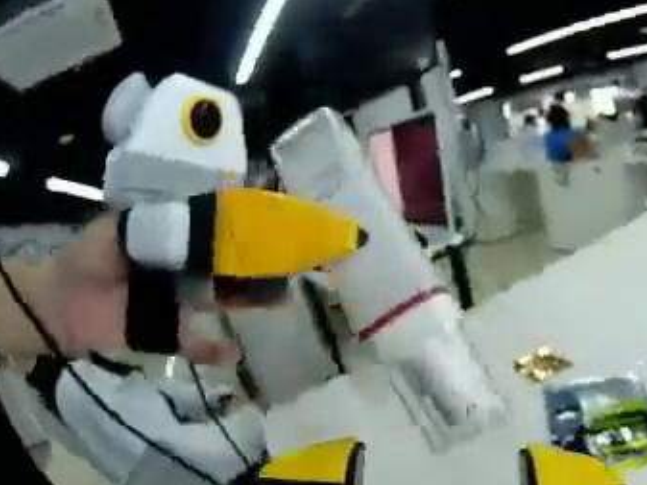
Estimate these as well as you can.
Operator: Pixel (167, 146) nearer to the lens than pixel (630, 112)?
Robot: Yes.
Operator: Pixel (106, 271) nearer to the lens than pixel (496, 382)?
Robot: Yes.
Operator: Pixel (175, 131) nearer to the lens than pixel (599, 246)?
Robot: Yes.
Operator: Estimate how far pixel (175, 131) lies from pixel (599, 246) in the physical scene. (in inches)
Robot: 35.9 in.
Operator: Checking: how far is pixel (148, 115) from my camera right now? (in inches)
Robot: 7.3 in.
